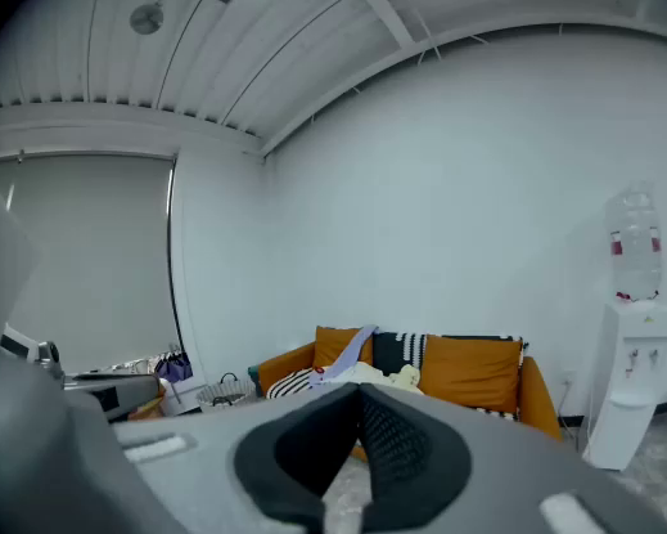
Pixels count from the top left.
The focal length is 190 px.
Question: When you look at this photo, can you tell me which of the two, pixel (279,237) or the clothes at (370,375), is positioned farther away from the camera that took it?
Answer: Pixel (279,237)

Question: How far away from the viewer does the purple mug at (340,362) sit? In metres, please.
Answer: Purple mug not found

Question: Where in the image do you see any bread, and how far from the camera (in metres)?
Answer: Not found

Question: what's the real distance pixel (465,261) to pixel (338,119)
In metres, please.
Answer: 1.69 meters

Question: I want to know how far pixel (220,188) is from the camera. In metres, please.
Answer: 1.92 meters

